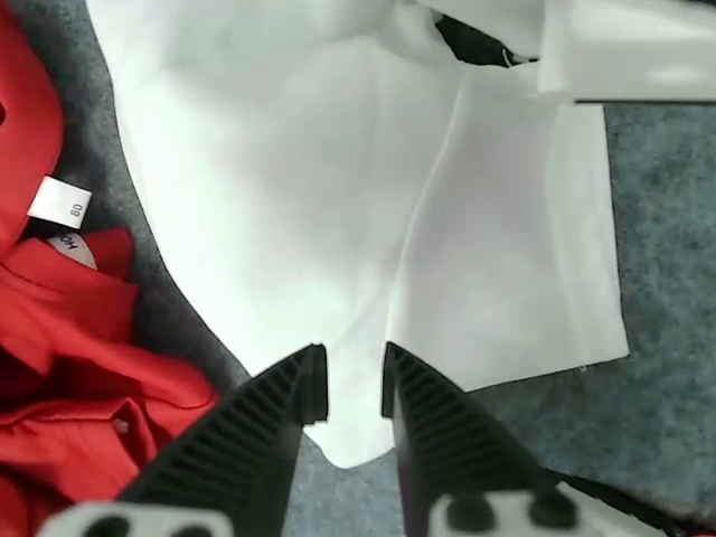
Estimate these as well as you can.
The camera sees the white shirt at pixel x=337, y=190 at a depth of 188 millimeters.
The actual distance between the red shirt at pixel x=67, y=370 and the white shirt at pixel x=337, y=190 is close to 124 millimeters.
Looking through the camera, the surface at x=451, y=54 is about 174 millimeters away.
The distance from the camera to the red shirt at pixel x=67, y=370 is 195 millimeters.
Measured from the camera, the surface at x=92, y=413 is 182 millimeters away.
Relative to the camera, the surface at x=288, y=298 sits at a depth of 198 millimeters.
From the lens, the surface at x=685, y=472 is about 201 millimeters away.
